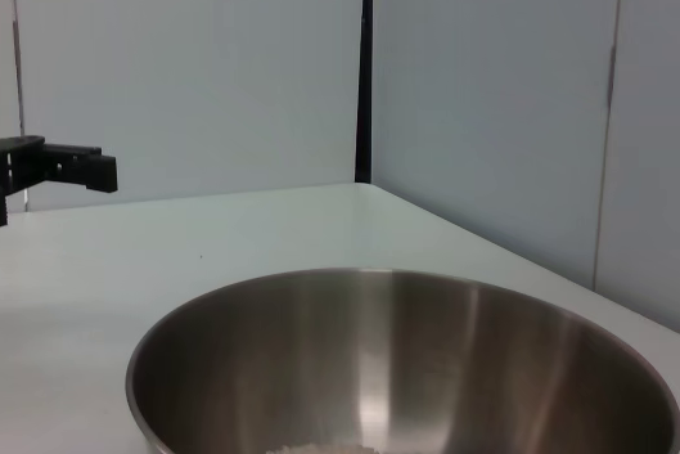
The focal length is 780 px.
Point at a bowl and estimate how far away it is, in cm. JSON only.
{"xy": [373, 341], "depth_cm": 42.4}
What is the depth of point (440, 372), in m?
0.41
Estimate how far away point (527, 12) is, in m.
0.72
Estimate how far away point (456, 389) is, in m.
0.41
